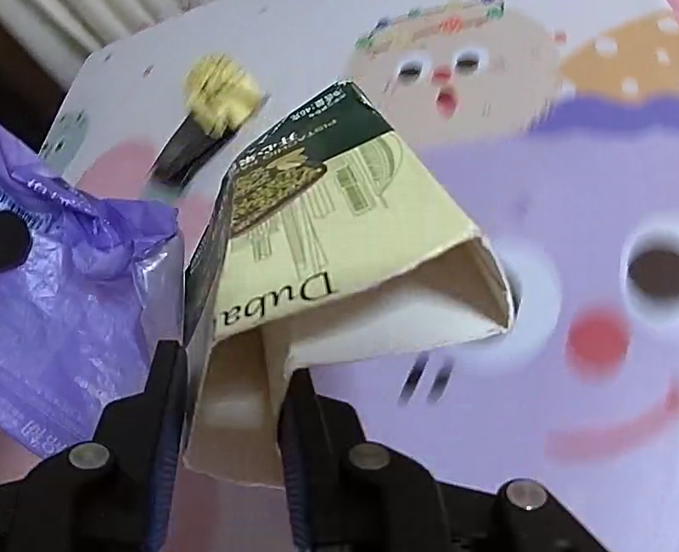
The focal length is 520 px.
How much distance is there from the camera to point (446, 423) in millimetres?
251

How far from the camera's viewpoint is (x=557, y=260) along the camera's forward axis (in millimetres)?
267

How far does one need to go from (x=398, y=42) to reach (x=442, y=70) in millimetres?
55

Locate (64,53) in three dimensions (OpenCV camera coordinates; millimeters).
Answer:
(-413, -340, 668)

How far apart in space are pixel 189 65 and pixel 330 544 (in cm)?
52.2

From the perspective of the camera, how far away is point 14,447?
1.100 feet

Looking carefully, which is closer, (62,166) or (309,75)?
(309,75)

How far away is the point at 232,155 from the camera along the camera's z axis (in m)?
0.397

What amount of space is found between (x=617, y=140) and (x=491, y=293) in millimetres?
232

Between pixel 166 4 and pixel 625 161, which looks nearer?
pixel 625 161

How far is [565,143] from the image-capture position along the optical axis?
29.4 cm

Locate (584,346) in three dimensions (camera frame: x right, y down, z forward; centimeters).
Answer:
(12.4, 3.8, 24.1)

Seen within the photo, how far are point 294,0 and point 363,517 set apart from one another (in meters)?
0.520

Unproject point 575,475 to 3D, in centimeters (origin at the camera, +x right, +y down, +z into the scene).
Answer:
(11.3, 9.4, 21.5)

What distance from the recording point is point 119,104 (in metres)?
0.517

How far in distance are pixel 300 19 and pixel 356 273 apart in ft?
1.448

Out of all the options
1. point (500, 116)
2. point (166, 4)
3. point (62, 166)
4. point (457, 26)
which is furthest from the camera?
point (166, 4)

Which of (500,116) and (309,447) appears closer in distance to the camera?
(309,447)

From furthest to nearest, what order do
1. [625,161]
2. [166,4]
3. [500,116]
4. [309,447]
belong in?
[166,4] → [500,116] → [625,161] → [309,447]

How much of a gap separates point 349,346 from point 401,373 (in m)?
0.158

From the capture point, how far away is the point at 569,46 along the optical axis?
0.324 meters

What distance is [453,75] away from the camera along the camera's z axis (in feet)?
1.160

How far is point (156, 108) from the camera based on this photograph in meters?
0.481
